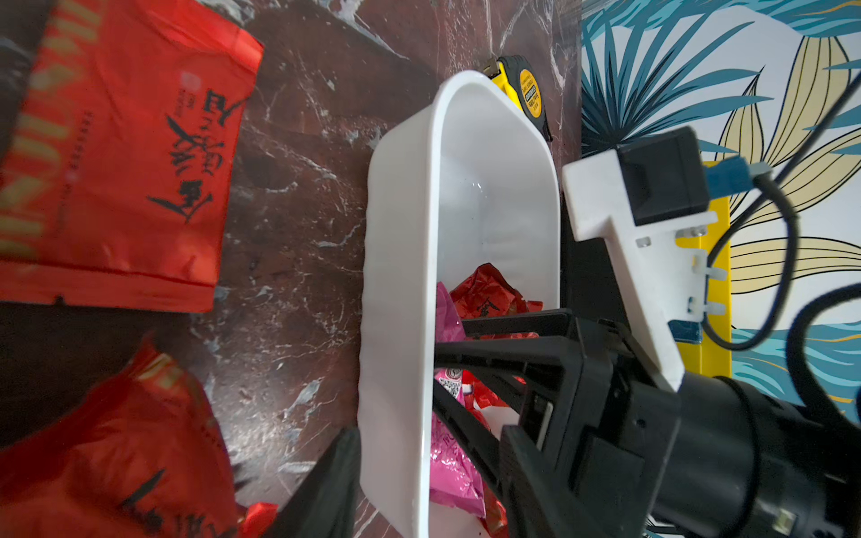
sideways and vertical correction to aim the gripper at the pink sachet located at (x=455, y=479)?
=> Right: 0.6 inches; down: 3.4 inches
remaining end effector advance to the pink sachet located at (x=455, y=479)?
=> Approximately 1.5 inches
